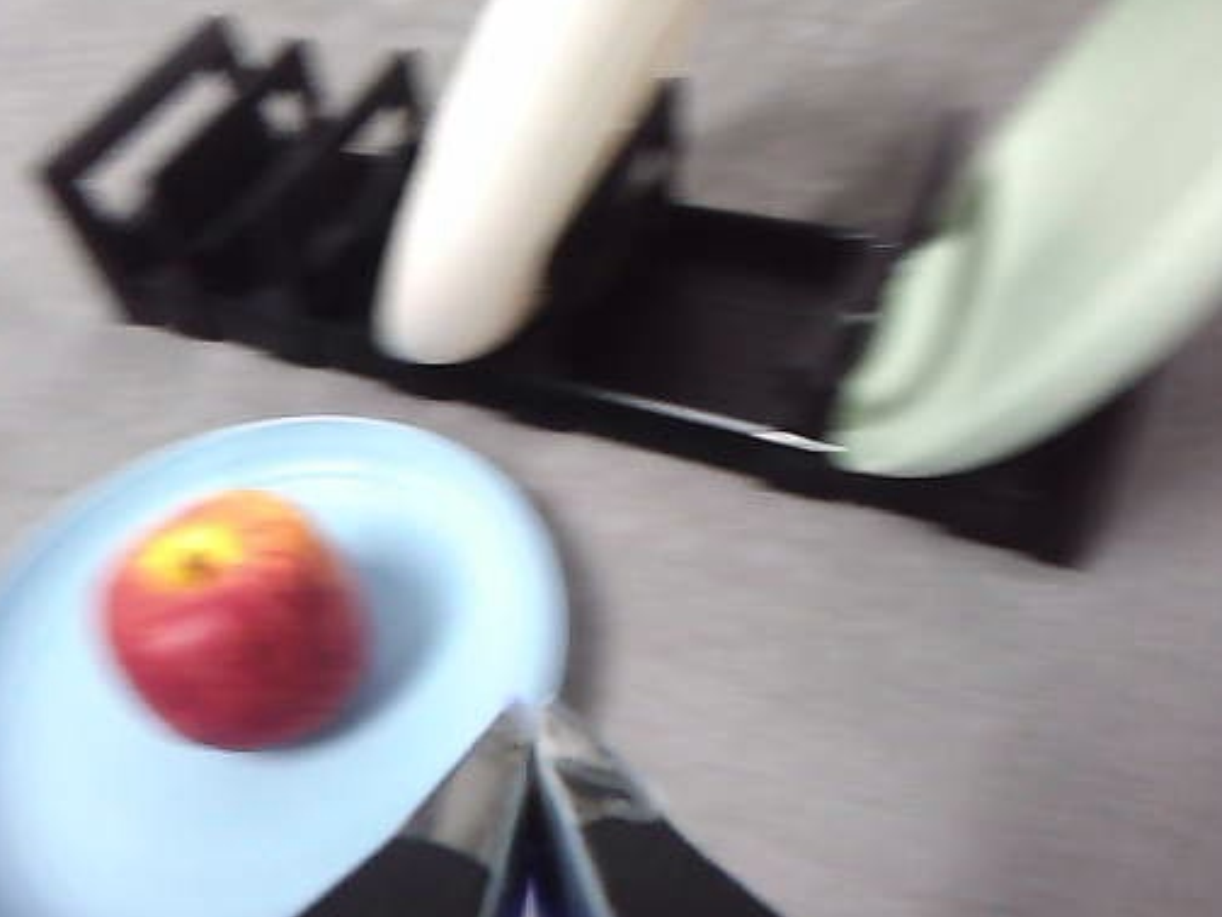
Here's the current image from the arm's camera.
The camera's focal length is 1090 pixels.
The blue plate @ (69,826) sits 33.4 centimeters from the camera.
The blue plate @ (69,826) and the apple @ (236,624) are 9.9 centimeters apart.
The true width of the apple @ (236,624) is 6.6 centimeters.
